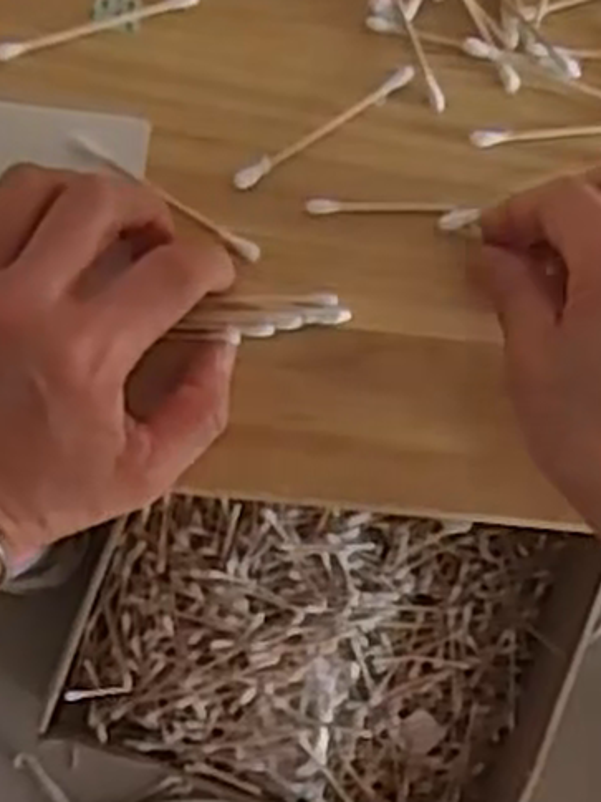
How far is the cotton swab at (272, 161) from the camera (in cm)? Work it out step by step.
Endpoints: (233, 186), (416, 70)
Real size ≈ 7.4 cm
Size in the image = sqrt((416 - 233)^2 + (186 - 70)^2) = 217 px
Focal length ≈ 1300 px
Depth = focal length * real size / size in the image = 1300 * 7.4 / 217 = 44.3 cm
